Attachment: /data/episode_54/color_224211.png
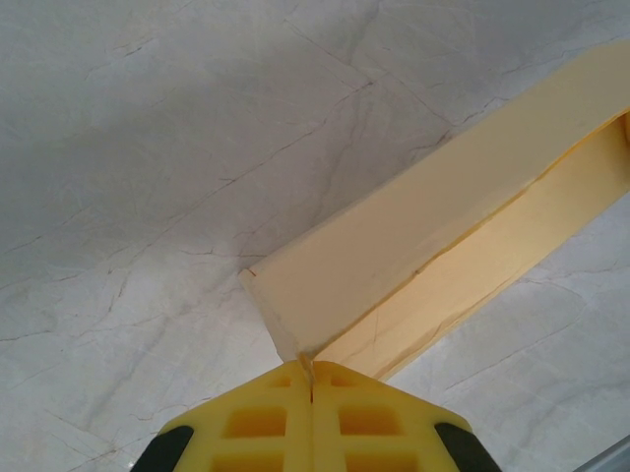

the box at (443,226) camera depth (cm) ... 10.2
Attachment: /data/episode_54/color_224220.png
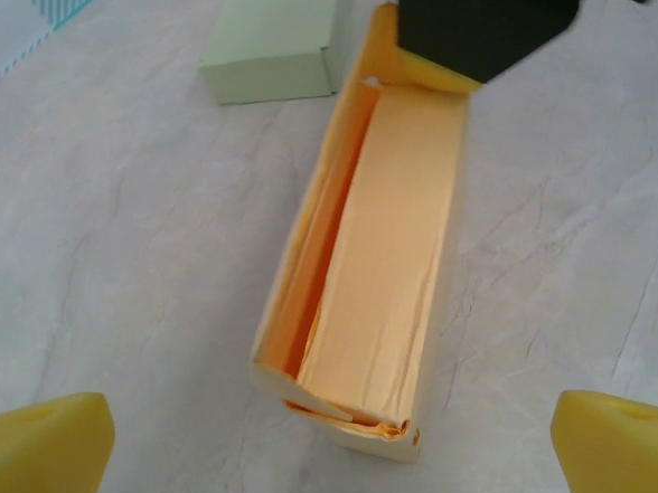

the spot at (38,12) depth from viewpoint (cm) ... 50.6
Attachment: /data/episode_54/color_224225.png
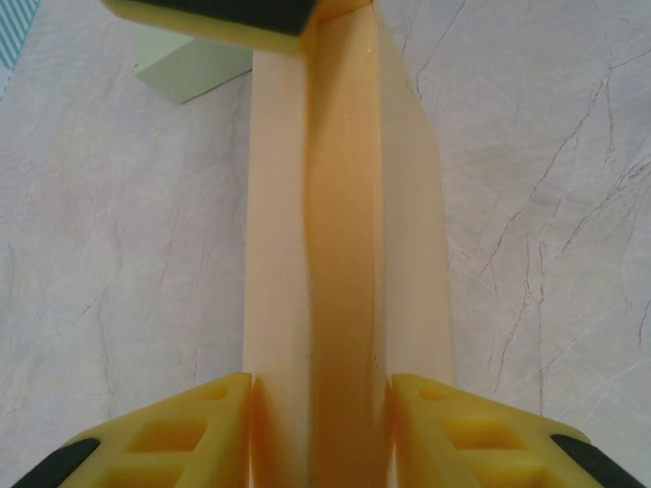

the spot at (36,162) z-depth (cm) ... 36.9
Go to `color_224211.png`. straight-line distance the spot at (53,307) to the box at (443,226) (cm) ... 18.2
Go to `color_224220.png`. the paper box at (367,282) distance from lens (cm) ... 15.0
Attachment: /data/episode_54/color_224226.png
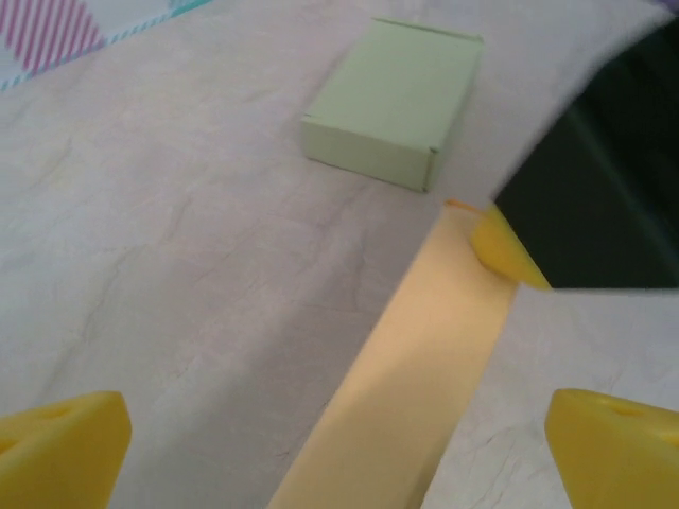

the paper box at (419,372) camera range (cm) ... 14.3
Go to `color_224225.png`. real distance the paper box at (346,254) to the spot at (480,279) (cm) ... 10.5
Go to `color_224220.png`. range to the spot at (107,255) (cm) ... 31.3
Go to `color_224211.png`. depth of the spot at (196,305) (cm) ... 19.9
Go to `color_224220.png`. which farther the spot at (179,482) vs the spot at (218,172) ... spot at (218,172)
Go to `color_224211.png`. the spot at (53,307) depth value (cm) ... 18.4
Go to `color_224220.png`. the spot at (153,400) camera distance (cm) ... 25.1
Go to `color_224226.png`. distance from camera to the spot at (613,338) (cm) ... 25.2
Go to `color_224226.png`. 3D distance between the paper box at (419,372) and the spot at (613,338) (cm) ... 17.8
